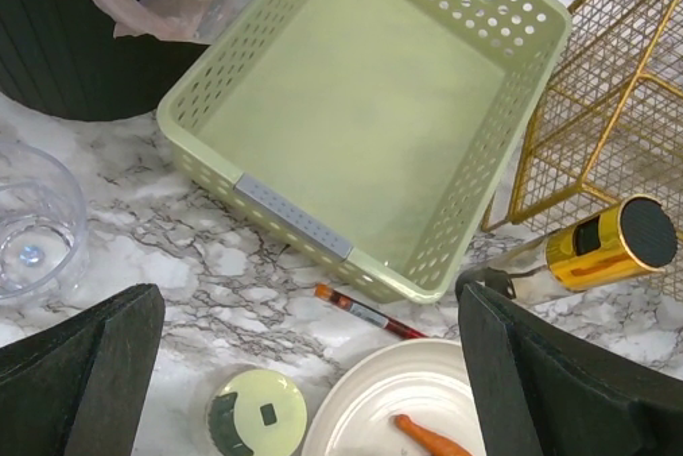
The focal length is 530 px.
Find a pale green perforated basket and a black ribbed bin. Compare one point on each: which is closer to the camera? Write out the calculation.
Pale green perforated basket: pixel (357, 111), depth ≈ 44.8 cm
Black ribbed bin: pixel (10, 3), depth ≈ 25.4 cm
Depths: 25.4 < 44.8
Closer: black ribbed bin
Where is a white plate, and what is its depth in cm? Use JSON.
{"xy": [416, 379], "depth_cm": 38.8}
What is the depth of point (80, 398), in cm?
10.0
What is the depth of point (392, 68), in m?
0.471
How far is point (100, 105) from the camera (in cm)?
36.0
